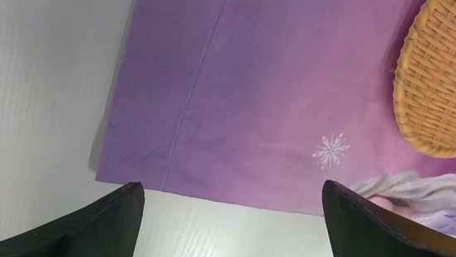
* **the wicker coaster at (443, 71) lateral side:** right
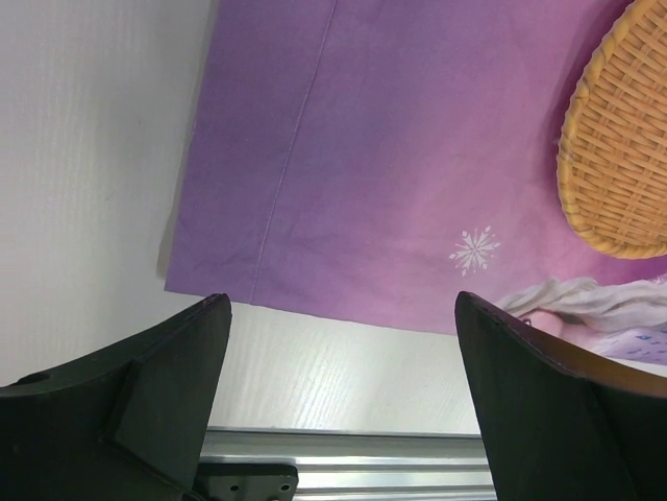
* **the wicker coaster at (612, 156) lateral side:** right
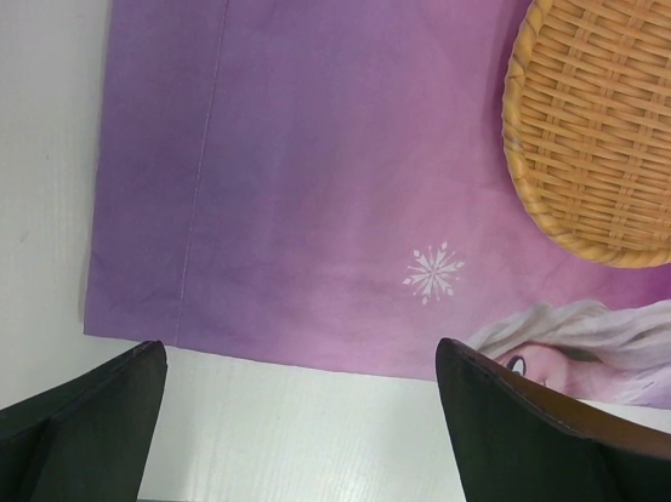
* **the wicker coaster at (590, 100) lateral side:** right
